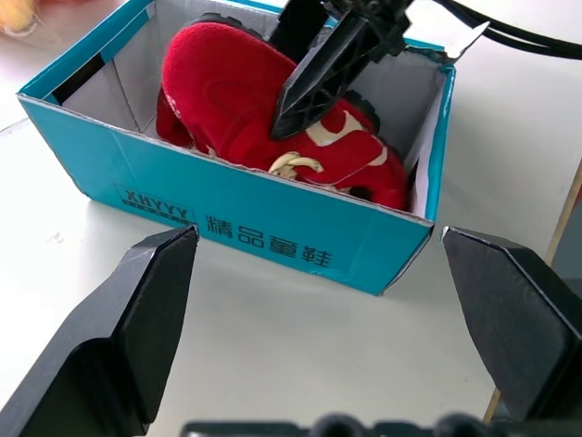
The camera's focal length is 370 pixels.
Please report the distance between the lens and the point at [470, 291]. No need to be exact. 3 inches.
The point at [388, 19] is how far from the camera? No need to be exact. 7 inches.
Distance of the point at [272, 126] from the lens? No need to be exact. 8 inches.
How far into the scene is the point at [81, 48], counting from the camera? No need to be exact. 8 inches.
